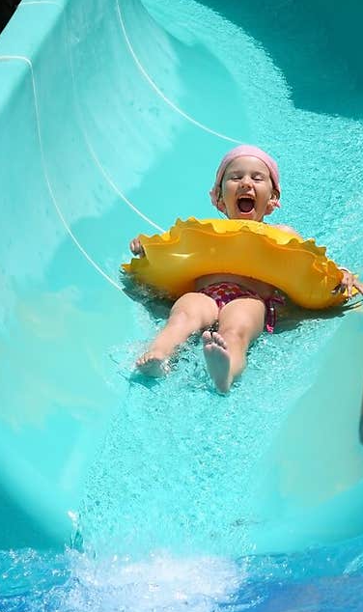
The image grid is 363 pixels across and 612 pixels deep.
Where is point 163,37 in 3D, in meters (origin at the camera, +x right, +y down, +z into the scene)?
(-0.08, -1.18, 7.33)

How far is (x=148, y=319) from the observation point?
5.23m

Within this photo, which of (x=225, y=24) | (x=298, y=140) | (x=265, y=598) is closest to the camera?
(x=265, y=598)

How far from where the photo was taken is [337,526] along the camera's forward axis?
13.8 ft

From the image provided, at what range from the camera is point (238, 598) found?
13.2 feet

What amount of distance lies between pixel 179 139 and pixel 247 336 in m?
1.70

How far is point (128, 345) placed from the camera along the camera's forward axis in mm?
5079

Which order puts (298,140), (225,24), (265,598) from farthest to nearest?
1. (225,24)
2. (298,140)
3. (265,598)

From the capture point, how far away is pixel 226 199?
18.4 feet

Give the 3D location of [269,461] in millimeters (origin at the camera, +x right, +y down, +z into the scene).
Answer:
(244, 430, 4575)

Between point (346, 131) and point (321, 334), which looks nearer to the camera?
point (321, 334)

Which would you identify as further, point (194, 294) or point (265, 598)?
point (194, 294)

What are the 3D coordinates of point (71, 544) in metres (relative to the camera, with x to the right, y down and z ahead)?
(-0.28, 0.60, 4.19)

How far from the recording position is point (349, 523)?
421 cm

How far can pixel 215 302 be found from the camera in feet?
17.0

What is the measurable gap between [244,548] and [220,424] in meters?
0.58

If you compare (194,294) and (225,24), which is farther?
(225,24)

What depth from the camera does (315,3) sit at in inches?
315

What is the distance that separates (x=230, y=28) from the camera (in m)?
7.80

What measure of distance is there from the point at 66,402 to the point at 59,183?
3.20 ft

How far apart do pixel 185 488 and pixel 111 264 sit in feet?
3.95

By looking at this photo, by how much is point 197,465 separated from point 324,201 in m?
1.79

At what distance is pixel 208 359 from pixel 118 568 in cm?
87
